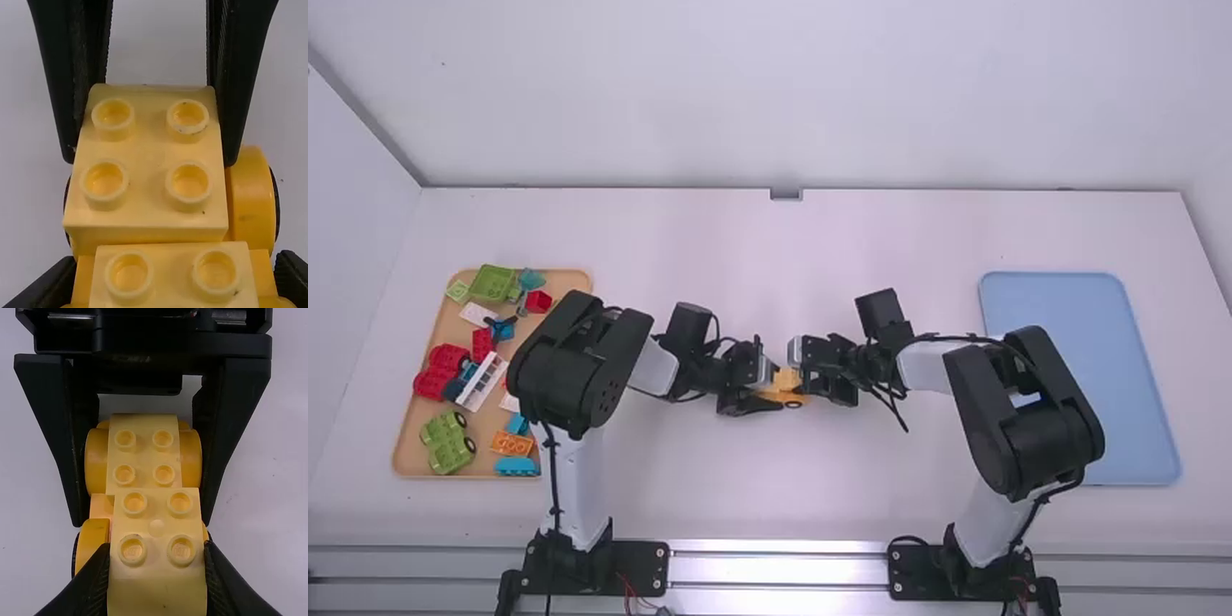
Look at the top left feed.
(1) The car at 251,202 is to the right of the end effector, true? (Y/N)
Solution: Y
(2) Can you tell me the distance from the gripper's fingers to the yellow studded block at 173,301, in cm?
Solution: 3.7 cm
